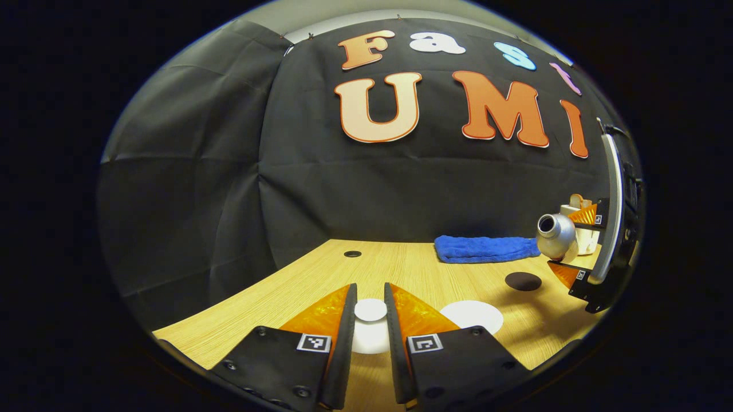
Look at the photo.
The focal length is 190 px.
closest to lens, the spot at (244, 296) or the spot at (387, 334): The spot at (387, 334)
camera range to the spot at (504, 159): 0.469m
the spot at (294, 84) depth: 0.565m
d(the spot at (272, 155), the spot at (504, 159)): 0.857m
